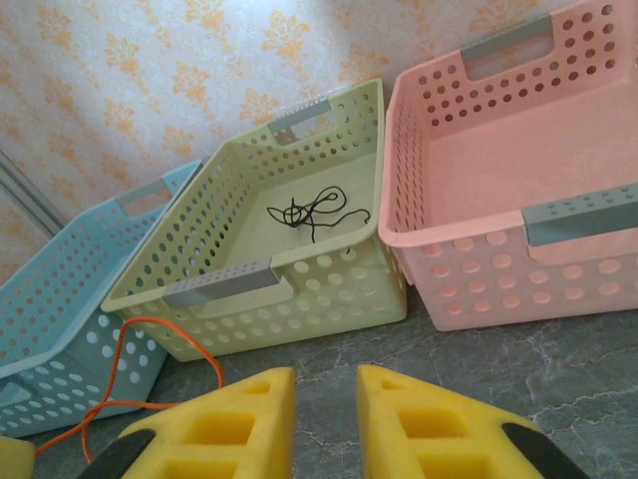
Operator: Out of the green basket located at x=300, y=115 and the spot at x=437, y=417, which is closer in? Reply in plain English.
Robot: Of the green basket located at x=300, y=115 and the spot at x=437, y=417, the camera is closer to the spot at x=437, y=417.
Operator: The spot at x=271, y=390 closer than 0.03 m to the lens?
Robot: No
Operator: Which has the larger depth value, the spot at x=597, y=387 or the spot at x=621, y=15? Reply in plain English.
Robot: Between the spot at x=597, y=387 and the spot at x=621, y=15, the object deeper in the scene is the spot at x=621, y=15.
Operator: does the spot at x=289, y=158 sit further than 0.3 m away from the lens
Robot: Yes
